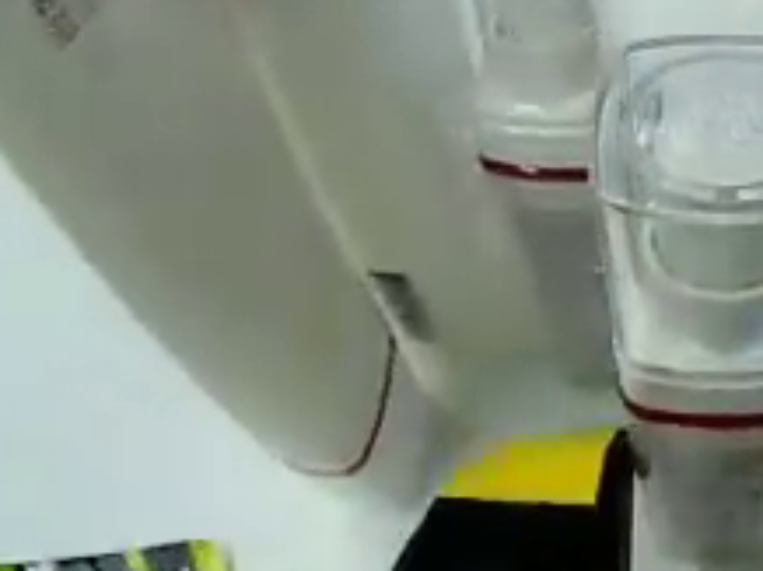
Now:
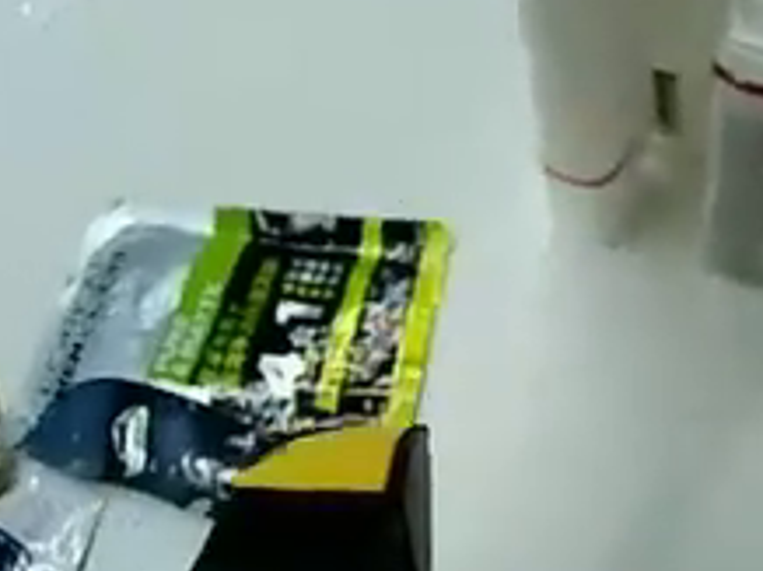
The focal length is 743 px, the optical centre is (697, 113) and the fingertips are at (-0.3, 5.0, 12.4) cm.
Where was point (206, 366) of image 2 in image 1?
out of view
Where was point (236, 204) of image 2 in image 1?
out of view
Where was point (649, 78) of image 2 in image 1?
[370, 287]
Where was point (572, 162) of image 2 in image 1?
[306, 452]
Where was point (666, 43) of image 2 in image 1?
[373, 234]
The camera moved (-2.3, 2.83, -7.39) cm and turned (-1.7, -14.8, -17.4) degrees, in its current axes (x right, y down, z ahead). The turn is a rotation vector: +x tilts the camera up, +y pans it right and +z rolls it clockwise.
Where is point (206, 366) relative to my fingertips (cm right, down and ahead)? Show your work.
Match in image 1: out of view, so can't triangulate
Depth by eye ≈ 18.8 cm
Right of the camera ≈ -15.6 cm
Down from the camera ≈ 8.0 cm
Offset = (right, down, depth) - fingertips = (-15.6, 8.0, 18.8) - (-0.3, 5.0, 12.4) = (-15.3, 3.0, 6.4) cm
Between the fingers? no
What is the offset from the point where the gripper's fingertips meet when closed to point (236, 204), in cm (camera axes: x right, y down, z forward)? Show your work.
Match in image 1: out of view, so can't triangulate
Depth by eye ≈ 23.8 cm
Right of the camera ≈ -17.3 cm
Down from the camera ≈ 3.4 cm
Offset = (right, down, depth) - fingertips = (-17.3, 3.4, 23.8) - (-0.3, 5.0, 12.4) = (-17.0, -1.6, 11.4) cm
Between the fingers? no
